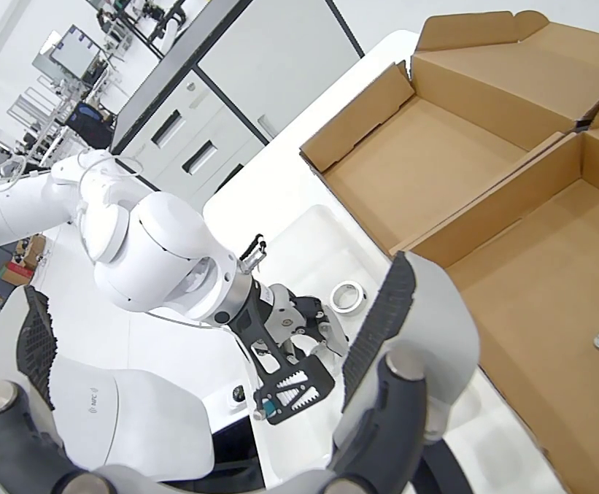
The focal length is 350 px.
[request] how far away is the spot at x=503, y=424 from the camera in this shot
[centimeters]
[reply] 34.9 cm
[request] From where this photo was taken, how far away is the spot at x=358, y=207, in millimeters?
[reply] 595 mm
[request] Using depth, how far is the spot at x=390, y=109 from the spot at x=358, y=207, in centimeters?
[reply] 19.9 cm
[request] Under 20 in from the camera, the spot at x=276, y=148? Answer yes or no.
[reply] no
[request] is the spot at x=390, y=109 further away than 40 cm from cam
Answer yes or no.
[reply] yes
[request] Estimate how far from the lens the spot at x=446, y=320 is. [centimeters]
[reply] 8.5 cm
